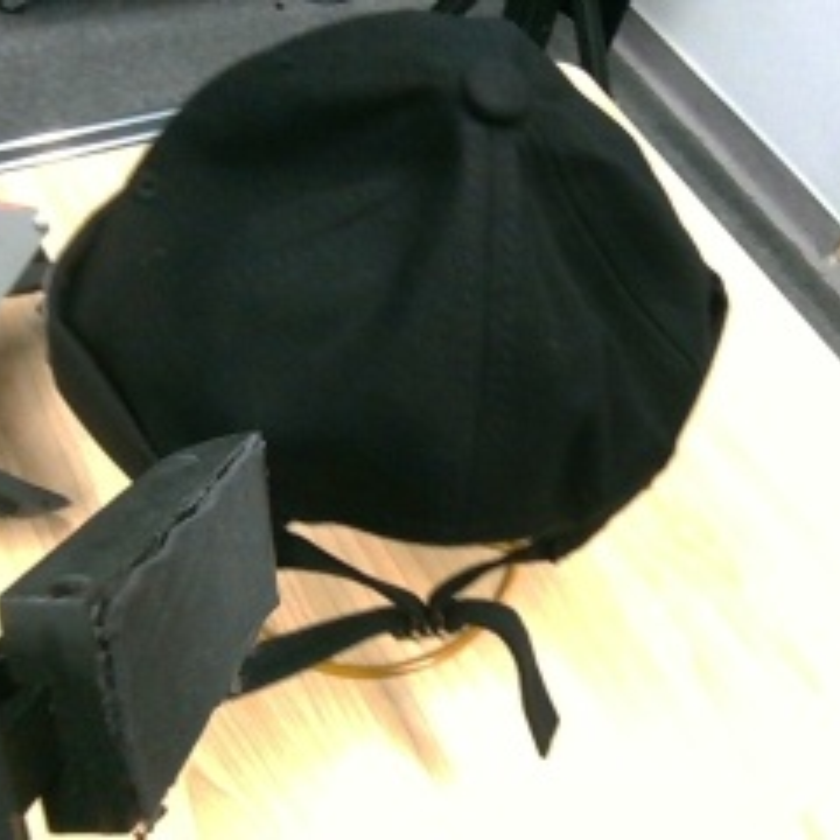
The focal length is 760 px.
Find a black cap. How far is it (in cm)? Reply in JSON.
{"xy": [386, 278], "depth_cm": 17.6}
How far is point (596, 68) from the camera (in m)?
1.427
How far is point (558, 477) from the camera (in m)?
0.200
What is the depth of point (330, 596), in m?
0.362
